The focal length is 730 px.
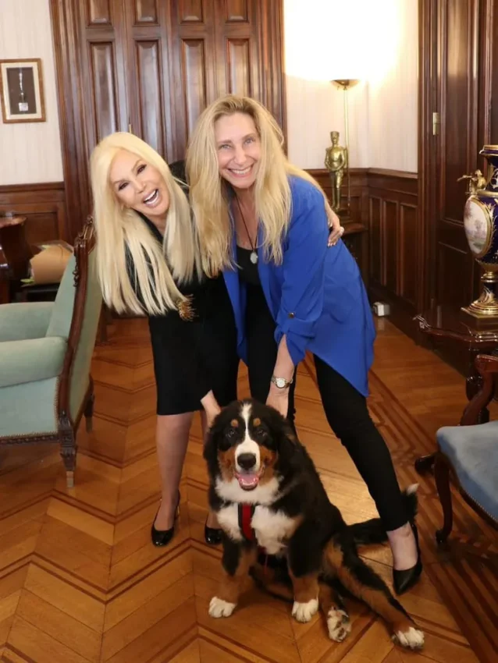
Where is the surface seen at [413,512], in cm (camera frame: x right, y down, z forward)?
(45, 50, 203)

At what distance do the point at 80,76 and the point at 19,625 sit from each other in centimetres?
430

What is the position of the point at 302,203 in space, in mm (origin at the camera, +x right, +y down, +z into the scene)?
(132, -316, 1815)

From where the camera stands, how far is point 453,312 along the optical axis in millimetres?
2773

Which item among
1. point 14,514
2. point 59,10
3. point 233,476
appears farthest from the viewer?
point 59,10

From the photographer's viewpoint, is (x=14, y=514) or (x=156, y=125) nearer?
(x=14, y=514)

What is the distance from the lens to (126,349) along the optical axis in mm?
4703

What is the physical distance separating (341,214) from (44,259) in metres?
2.16

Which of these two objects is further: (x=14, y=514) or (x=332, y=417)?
(x=14, y=514)

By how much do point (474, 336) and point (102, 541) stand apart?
4.60ft

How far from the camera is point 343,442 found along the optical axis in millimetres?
2035

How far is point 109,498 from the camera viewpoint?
8.71 ft

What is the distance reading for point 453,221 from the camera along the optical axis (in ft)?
12.9

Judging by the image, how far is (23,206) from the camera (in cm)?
554

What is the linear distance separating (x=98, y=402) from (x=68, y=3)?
3.09m

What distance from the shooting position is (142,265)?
6.46 ft

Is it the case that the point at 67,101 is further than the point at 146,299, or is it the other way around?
the point at 67,101

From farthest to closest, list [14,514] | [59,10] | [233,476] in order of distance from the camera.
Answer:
1. [59,10]
2. [14,514]
3. [233,476]

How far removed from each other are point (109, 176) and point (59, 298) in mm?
1025

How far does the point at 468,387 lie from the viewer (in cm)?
280

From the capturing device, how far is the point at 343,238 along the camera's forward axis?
5.25 meters

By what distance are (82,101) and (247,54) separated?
1.24 meters

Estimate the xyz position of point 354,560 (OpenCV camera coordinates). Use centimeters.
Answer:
(27, 58, 186)
